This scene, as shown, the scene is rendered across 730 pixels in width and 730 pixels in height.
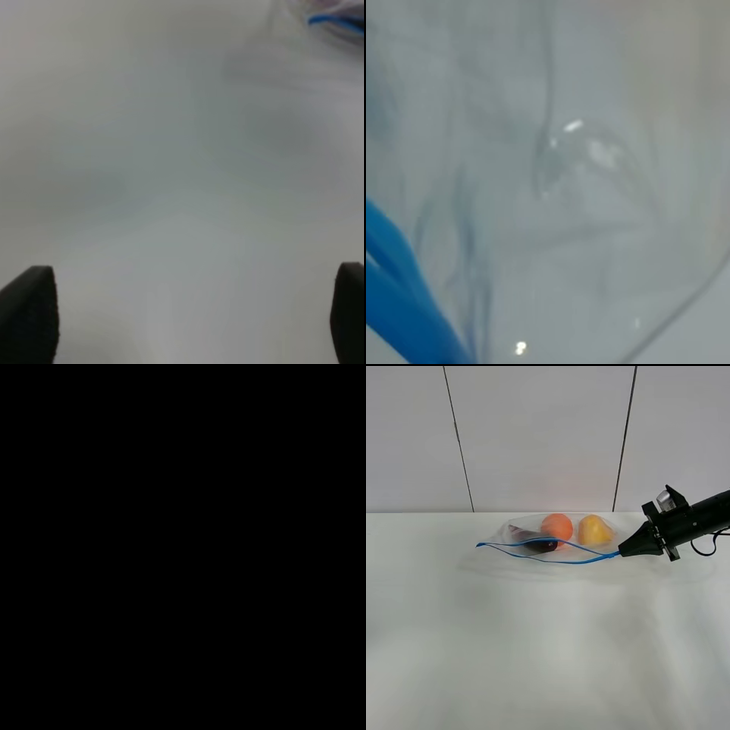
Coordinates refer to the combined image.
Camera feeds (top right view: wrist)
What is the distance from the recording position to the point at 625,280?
276mm

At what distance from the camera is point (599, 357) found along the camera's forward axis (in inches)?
11.07

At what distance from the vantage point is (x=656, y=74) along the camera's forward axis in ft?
0.871

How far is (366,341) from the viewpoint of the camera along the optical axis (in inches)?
15.37

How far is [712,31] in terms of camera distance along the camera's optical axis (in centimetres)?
25.1

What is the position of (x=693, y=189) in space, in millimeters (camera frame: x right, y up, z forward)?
(39, -2, 257)

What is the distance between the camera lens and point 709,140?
0.253 m

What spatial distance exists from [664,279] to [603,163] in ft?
0.132

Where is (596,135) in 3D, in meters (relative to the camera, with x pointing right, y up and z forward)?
(0.014, 0.014, 0.284)

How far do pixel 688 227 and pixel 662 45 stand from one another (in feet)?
0.166

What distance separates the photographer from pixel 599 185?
283 millimetres

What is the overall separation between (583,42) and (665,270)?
74 millimetres

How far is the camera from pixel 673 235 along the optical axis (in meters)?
0.263

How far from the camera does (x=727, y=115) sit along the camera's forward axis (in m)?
0.248

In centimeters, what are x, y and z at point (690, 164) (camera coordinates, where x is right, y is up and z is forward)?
(3.8, 0.5, 25.8)
